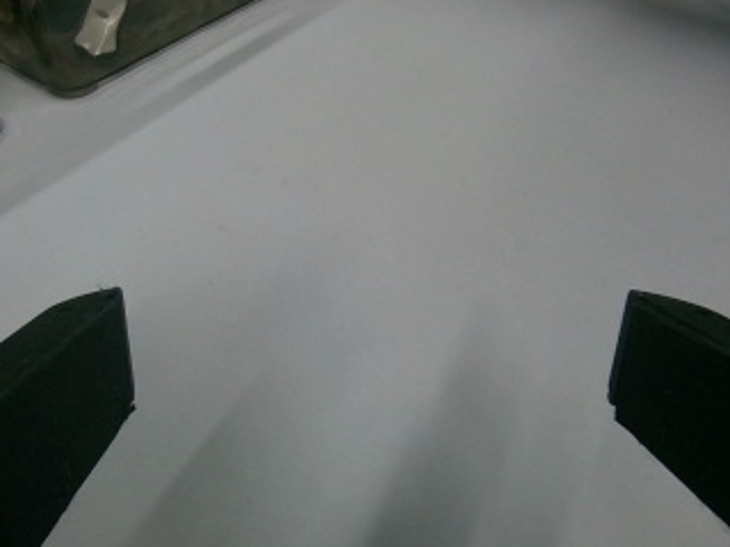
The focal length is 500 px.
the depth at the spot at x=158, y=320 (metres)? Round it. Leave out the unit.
0.13

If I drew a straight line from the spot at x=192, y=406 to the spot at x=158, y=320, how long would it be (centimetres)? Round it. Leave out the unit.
3

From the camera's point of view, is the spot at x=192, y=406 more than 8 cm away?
yes

